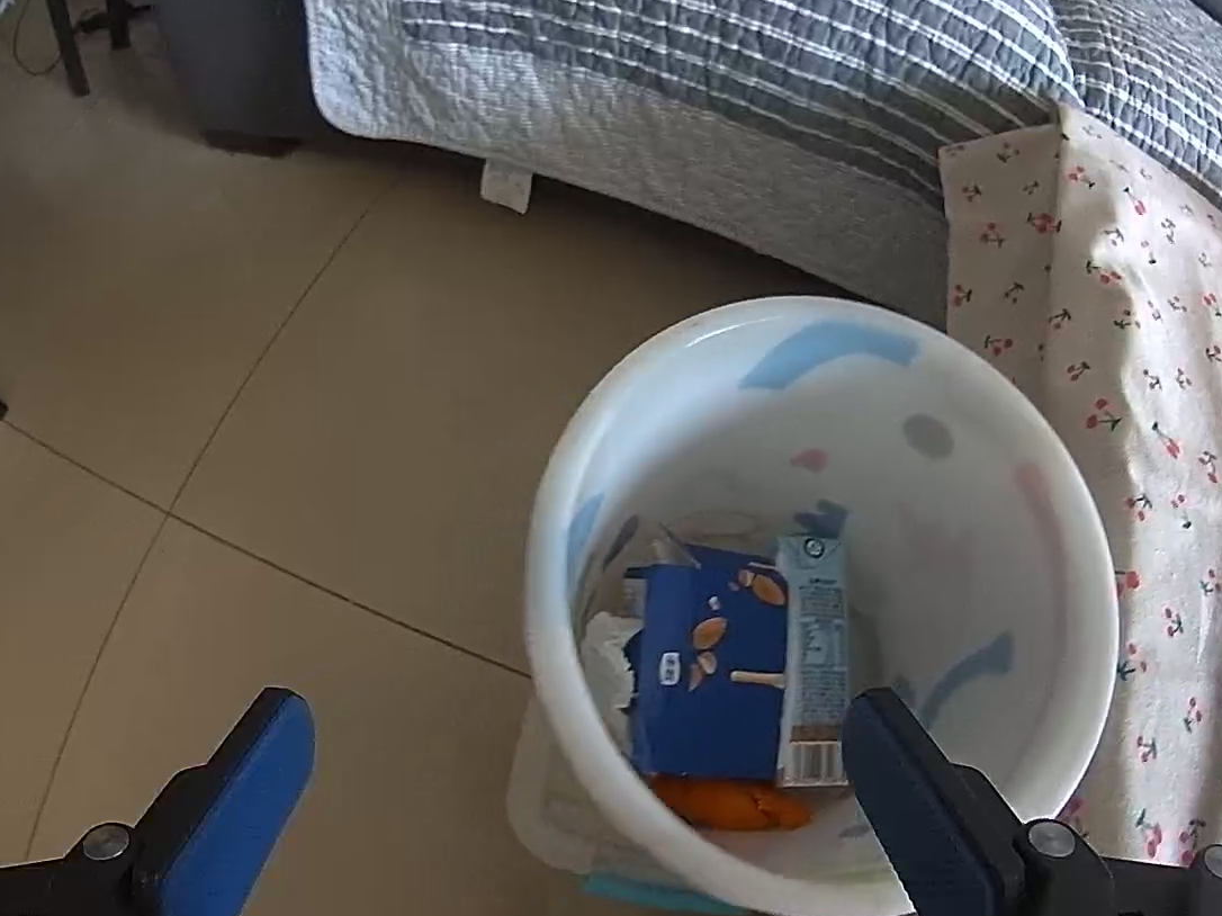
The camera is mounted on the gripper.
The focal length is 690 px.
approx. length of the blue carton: 9.9 cm.
